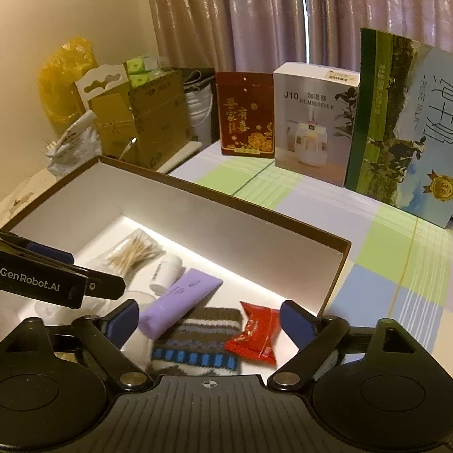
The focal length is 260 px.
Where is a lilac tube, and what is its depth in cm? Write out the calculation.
Location: (179, 302)
Edges: (167, 289), (186, 313)
Apparent size = √((186 - 167)² + (313 - 289)²) = 31 px
True size ≈ 3.2 cm
Depth = focal length · true size / apparent size = 260 · 3.2 / 31 = 26.8 cm
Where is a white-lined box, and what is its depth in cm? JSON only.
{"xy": [175, 194], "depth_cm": 27.7}
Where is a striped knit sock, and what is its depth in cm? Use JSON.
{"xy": [200, 345], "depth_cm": 23.1}
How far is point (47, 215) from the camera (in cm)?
30.5
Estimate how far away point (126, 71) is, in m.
1.122
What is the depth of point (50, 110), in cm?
110.3
